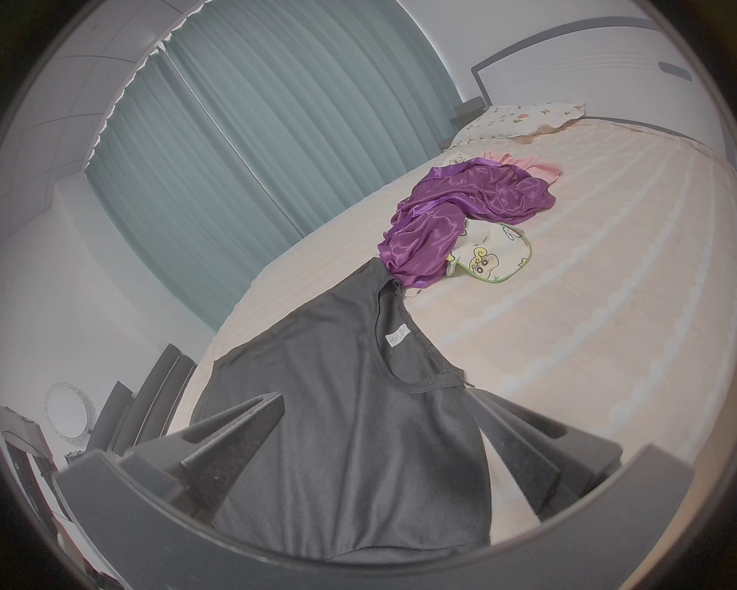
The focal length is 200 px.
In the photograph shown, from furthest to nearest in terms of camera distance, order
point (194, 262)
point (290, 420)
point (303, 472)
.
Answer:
point (194, 262) > point (290, 420) > point (303, 472)

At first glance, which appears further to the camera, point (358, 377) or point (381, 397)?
point (358, 377)

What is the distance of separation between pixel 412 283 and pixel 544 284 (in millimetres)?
172

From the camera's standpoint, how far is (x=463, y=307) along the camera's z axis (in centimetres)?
22.3

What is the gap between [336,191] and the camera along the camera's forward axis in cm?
141.1

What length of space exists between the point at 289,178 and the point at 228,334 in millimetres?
1204

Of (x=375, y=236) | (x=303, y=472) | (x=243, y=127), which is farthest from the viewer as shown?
(x=243, y=127)

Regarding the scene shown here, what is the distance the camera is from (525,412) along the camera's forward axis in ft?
0.185

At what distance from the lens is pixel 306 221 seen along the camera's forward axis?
1512 millimetres

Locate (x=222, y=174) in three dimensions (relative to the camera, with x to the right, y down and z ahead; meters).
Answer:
(-1.140, -0.944, 1.186)

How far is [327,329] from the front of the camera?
32.1 cm

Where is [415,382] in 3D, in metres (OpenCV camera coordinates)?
(0.048, 0.085, 0.184)

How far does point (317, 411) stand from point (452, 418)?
0.517 feet

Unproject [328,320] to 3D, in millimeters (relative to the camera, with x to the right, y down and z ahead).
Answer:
(-67, 44, 336)

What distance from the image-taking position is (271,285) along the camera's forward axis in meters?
0.828

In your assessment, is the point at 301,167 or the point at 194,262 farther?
the point at 194,262

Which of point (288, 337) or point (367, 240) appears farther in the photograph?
point (367, 240)

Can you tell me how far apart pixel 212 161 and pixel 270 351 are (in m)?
1.695

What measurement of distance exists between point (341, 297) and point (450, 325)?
0.210m

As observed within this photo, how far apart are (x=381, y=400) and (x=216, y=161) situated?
1891 mm

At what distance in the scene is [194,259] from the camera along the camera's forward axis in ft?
5.009

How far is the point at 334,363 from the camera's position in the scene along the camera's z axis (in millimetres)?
260

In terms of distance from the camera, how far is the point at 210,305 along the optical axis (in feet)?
6.027
